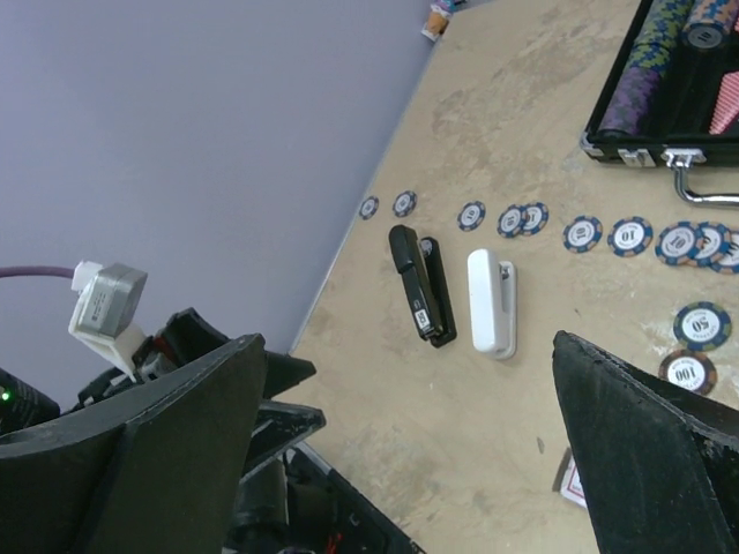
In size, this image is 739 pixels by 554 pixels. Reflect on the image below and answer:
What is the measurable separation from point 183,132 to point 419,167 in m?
0.325

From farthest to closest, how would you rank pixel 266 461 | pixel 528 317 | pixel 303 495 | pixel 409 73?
pixel 409 73
pixel 303 495
pixel 528 317
pixel 266 461

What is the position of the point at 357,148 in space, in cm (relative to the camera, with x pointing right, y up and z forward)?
(-1.9, 21.4, 84.1)

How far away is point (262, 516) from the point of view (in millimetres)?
471

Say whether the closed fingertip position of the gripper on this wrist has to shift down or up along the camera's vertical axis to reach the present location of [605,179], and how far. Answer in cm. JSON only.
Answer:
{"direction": "up", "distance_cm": 12.6}

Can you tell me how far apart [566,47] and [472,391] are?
430 mm

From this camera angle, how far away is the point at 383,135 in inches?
34.04

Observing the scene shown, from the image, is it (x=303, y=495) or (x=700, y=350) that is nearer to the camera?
(x=700, y=350)

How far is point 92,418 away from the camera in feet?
0.290

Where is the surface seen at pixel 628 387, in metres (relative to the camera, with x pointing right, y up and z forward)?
(0.052, -0.022, 0.096)

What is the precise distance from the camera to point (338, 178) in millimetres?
832

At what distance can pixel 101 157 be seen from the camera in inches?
25.39

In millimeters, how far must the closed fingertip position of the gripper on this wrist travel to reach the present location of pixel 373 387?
479

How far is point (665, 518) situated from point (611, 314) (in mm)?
383

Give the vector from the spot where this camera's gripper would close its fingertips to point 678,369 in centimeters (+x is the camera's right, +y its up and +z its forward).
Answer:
(22.8, -4.3, 21.8)

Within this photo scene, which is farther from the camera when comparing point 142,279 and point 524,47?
point 524,47

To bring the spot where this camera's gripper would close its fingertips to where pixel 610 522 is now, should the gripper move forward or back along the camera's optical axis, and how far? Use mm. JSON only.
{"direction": "back", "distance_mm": 46}

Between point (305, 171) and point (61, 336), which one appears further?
point (305, 171)

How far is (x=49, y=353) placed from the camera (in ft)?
2.130

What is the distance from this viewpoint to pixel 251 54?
0.723 metres

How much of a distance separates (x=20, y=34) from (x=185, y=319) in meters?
0.414

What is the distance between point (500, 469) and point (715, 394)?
0.626 feet

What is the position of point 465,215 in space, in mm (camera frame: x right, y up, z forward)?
(119, 76, 612)

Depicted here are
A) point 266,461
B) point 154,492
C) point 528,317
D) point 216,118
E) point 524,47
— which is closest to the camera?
point 154,492

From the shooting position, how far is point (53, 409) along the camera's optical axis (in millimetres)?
342

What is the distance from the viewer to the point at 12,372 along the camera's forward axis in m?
0.631

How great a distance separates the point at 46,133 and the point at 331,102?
38.5 centimetres
